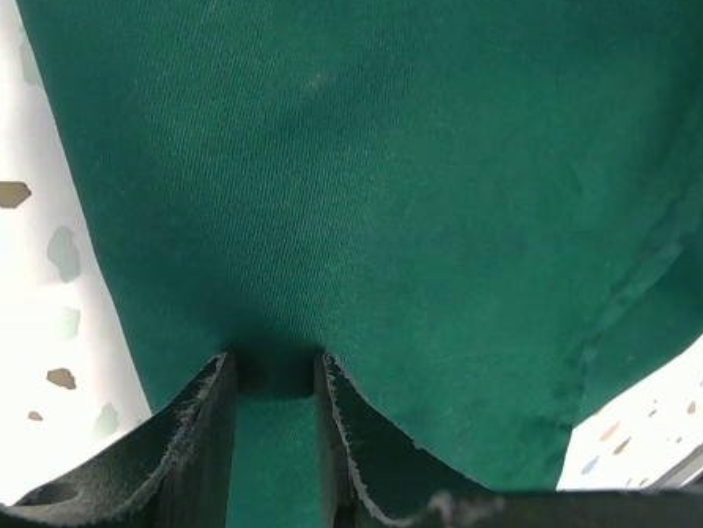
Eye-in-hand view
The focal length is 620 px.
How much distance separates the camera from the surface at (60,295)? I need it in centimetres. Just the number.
16.7
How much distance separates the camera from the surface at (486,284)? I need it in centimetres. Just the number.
19.9
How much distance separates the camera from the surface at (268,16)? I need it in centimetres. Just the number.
13.1
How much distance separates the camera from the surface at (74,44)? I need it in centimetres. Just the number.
12.5
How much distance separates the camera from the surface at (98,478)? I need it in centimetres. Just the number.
7.6
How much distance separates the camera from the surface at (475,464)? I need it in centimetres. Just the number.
22.7
